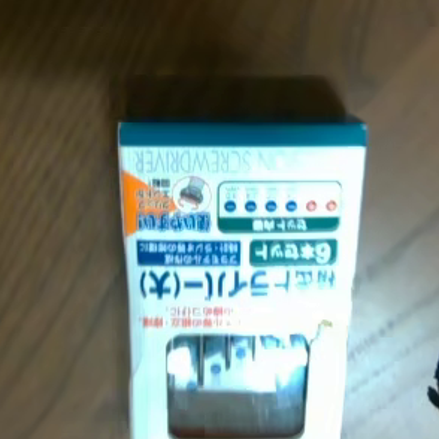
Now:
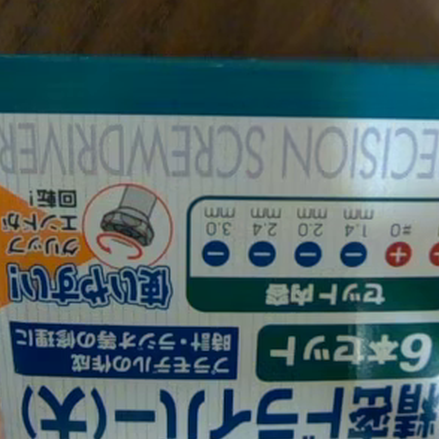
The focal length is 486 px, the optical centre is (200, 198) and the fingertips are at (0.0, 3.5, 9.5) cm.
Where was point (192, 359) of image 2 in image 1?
[220, 256]
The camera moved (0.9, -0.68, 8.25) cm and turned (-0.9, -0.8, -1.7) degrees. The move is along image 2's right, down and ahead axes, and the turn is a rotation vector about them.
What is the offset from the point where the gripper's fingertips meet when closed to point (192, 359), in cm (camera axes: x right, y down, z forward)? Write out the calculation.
Same point in image 1: (220, 256)
Lens distortion: small
With the camera's turn undone = (220, 256) rotated by (0.9, 0.8, 1.7) degrees = (225, 249)
Shift in y = 249 - 359 = -110 px
Pixels from centre = 249 - 198 = 51 px
Depth = (focal length · move down - pixels from centre · move ahead) / shift = (486 · (-0.68) - 51 · 8.25) / (-110) = (-330.48 - 420.75) / (-110) = -751.23 / (-110) = 6.8 cm
Right of the camera = (x - centre x) · depth / focal length = (192 - 200) · 6.8 / 486 = -0.1 cm
Down from the camera = (y - centre y) · depth / focal length = (359 - 198) · 6.8 / 486 = 2.3 cm
Offset = (right, down, depth) - fingertips = (-0.1, 2.3, 6.8) - (0.0, 3.5, 9.5) = (-0.1, -1.2, -2.7) cm
Is that point where the fingertips would close? no
